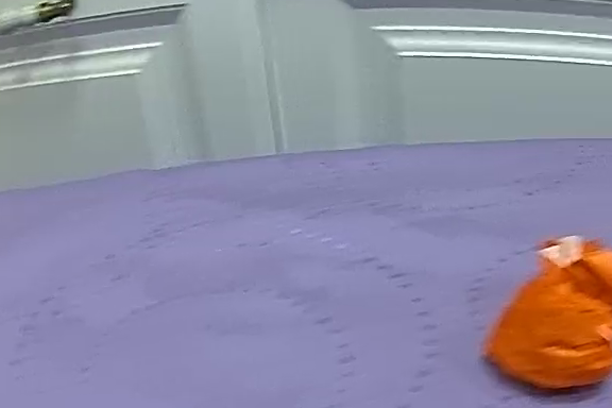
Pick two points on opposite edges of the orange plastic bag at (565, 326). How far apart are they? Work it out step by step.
Physical span ≈ 5.1 cm
Edges: (536, 386), (605, 247)
Span in the image = √((605 - 536)² + (386 - 247)²) = 155 px
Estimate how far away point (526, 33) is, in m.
0.424
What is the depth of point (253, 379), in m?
0.221
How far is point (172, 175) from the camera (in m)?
0.340
